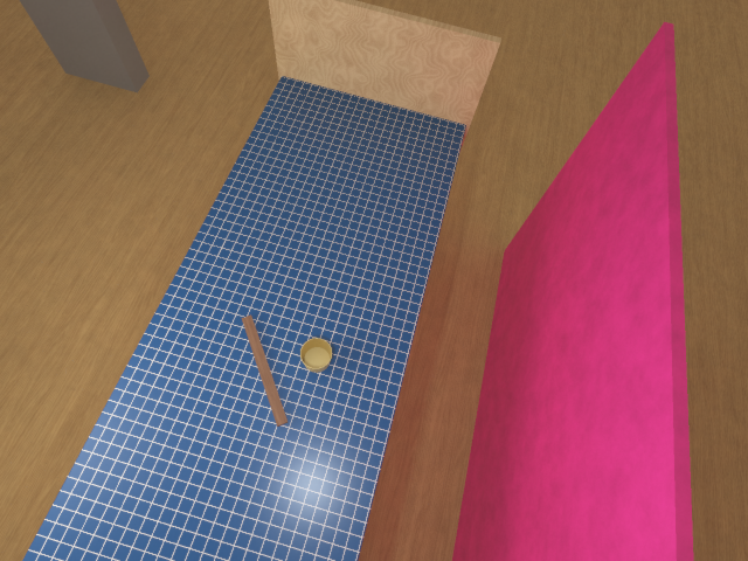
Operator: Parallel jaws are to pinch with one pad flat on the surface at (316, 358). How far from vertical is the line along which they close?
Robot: 0 deg
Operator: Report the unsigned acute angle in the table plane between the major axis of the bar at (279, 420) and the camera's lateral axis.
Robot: 66 deg
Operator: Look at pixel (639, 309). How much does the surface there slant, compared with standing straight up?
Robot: 0 deg
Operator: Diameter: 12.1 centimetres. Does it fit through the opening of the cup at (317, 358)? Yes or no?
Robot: no
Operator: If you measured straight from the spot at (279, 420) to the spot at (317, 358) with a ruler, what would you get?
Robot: 14.7 centimetres
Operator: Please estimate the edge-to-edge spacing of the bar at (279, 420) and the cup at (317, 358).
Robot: 6.9 centimetres
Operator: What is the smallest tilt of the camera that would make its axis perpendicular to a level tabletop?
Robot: 26 deg
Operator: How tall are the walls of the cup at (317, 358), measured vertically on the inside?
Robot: 4.6 centimetres
